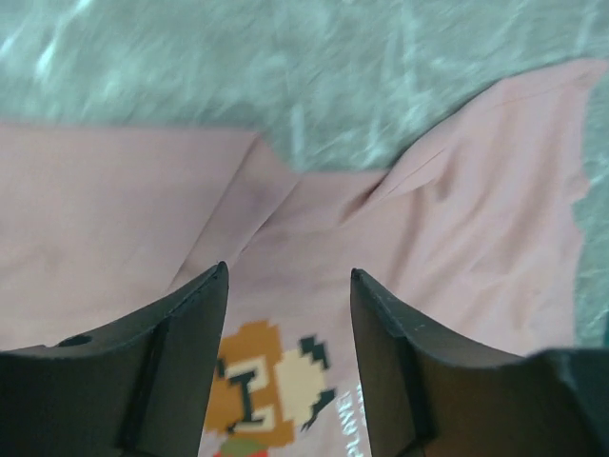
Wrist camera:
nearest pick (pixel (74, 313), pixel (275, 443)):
pixel (74, 313)
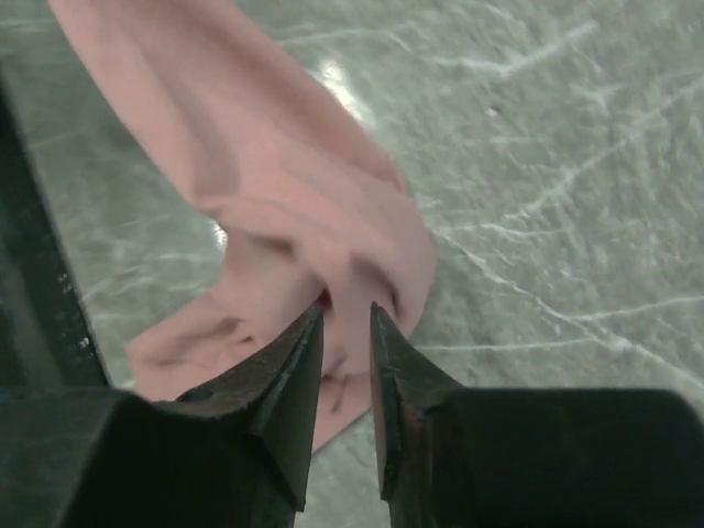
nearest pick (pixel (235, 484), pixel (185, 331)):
pixel (235, 484)
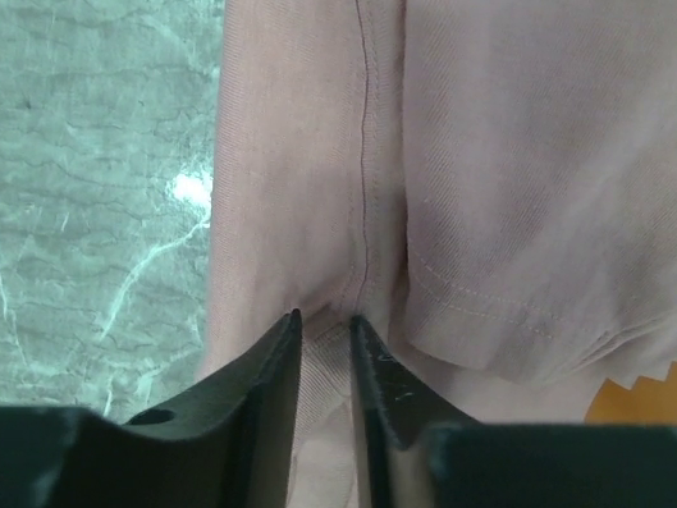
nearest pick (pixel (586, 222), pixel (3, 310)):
pixel (586, 222)
